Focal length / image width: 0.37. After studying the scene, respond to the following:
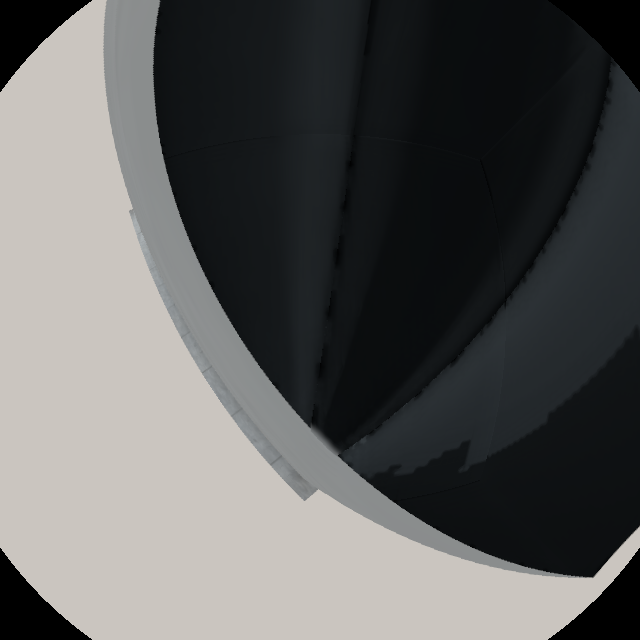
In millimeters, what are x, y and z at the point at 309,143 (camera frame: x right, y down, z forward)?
(-4, -76, 82)

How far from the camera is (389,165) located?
91mm

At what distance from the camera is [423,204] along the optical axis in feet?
0.300

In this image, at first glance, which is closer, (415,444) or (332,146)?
(415,444)

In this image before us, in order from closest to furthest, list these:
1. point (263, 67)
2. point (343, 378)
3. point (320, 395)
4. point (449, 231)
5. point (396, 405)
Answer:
1. point (263, 67)
2. point (449, 231)
3. point (396, 405)
4. point (343, 378)
5. point (320, 395)

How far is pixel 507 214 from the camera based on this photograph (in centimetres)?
6.5

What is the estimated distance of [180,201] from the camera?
0.206ft

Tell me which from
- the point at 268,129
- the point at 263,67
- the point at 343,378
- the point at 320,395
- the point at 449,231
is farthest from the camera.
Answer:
the point at 320,395

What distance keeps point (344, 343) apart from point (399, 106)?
0.595 feet

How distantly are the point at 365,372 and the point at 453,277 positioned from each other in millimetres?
131

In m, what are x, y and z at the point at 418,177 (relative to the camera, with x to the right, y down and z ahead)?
(0.043, -0.063, 0.085)

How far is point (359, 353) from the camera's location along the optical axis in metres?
0.200

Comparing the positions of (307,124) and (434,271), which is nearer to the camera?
(307,124)

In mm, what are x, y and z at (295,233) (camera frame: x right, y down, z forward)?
(-12, -44, 115)

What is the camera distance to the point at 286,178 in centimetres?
8.8

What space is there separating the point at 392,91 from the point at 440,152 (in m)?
0.036

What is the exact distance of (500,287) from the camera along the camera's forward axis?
3.25 inches

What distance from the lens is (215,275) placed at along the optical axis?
0.095 metres

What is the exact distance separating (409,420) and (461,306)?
6.4 cm

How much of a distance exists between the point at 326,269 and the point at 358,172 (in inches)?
2.71

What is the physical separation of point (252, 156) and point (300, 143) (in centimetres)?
2.3

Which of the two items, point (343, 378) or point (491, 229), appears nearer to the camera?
point (491, 229)

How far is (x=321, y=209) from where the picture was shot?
0.116 metres
